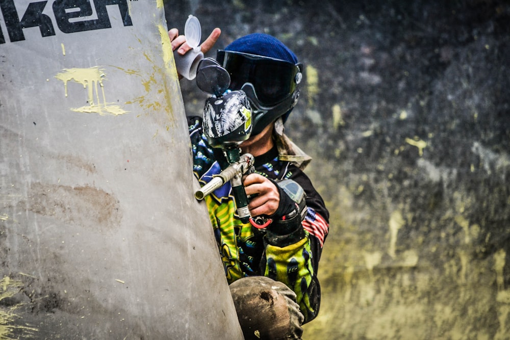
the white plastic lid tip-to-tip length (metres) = 0.09
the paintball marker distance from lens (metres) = 1.90
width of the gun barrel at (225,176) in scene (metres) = 0.03
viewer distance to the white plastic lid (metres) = 1.91
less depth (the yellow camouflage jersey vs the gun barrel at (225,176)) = gun barrel
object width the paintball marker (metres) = 0.11
